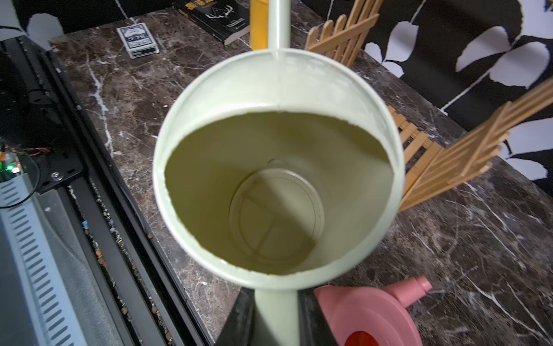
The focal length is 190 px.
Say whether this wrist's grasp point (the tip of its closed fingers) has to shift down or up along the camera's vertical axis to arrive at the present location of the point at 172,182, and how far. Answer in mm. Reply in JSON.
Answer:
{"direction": "up", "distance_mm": 49}

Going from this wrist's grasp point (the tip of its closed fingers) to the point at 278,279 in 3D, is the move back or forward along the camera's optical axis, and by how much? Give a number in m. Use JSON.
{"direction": "back", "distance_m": 0.027}

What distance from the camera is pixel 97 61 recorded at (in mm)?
447

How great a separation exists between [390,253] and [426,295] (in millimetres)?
77

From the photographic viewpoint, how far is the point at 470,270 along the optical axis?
348 millimetres

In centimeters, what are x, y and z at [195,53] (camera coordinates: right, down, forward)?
(-20.1, -29.8, 49.8)

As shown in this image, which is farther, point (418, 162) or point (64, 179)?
point (418, 162)

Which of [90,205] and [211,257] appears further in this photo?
[90,205]

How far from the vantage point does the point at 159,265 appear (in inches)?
11.63

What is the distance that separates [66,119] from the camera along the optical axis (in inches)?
14.64

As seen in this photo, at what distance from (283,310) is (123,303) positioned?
12.52 inches

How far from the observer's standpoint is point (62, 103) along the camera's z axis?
388 millimetres

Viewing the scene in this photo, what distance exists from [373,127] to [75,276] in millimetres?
396

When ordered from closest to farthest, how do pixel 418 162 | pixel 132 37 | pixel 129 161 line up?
pixel 129 161 < pixel 418 162 < pixel 132 37

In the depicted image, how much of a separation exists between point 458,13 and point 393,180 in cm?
59.4

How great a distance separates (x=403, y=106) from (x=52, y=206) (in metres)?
0.746

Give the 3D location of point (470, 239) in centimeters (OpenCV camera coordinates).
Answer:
(37.9, 11.1, 37.3)

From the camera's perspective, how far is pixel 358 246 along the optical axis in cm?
7.0

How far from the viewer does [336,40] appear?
352 millimetres

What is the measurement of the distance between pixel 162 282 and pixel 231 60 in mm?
313

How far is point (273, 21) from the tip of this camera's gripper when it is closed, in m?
0.124

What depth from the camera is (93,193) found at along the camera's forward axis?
0.324 metres

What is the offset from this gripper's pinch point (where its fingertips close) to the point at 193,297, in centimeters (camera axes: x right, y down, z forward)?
(-11.7, 11.1, 18.5)

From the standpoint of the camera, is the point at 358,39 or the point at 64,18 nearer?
the point at 358,39

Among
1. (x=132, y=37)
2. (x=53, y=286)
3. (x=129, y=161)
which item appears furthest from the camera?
(x=132, y=37)

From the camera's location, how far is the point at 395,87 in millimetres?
536

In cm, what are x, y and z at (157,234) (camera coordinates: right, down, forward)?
(-18.5, 8.4, 30.7)
